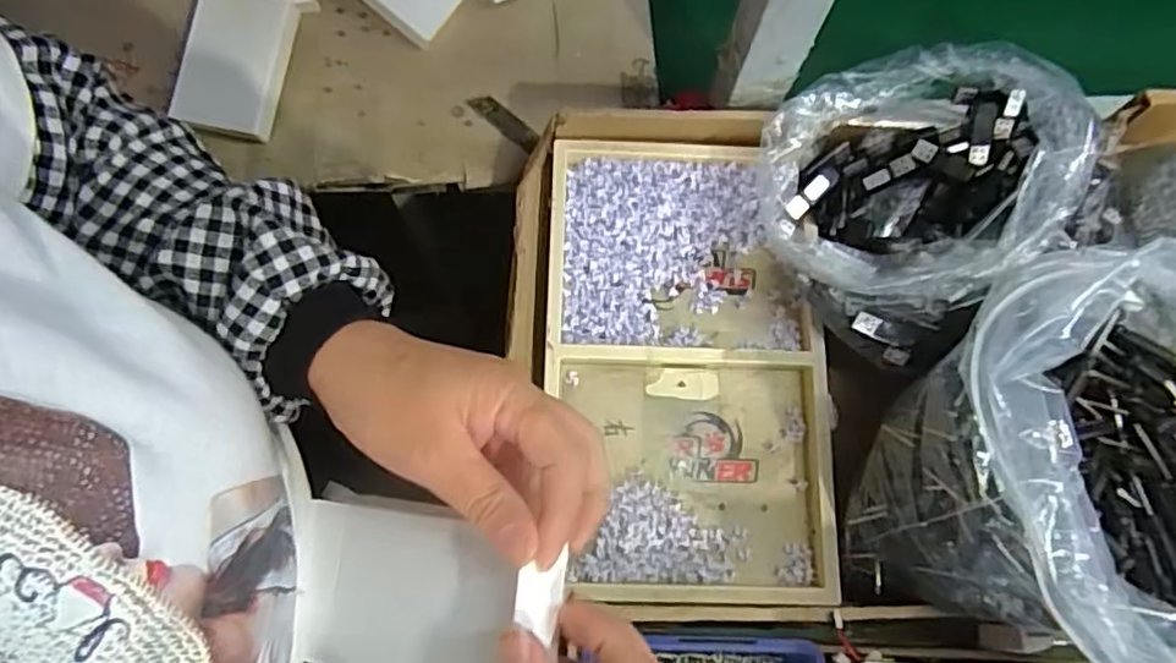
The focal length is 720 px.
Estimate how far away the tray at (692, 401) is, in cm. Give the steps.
Edges: (674, 143), (698, 605)
Physical size ≈ 32.8 cm
Size in the image = √((698 − 674)² + (605 − 143)²) = 463 px
Distance = focal length × physical size / size in the image = 720 × 32.8 / 463 = 51.0 cm
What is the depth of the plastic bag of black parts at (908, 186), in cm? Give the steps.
Edges: (824, 325), (1079, 83)
Physical size ≈ 24.0 cm
Size in the image = √((1079 − 824)² + (325 − 83)²) = 352 px
Distance = focal length × physical size / size in the image = 720 × 24.0 / 352 = 49.1 cm
